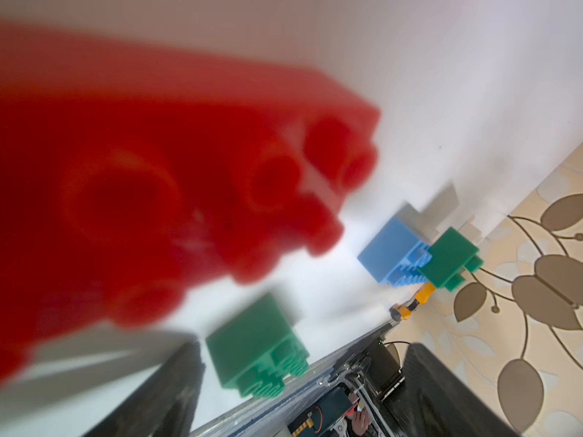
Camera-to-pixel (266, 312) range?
10.5 cm
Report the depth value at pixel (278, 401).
29.9 cm
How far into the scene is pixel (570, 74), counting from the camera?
15.3 cm
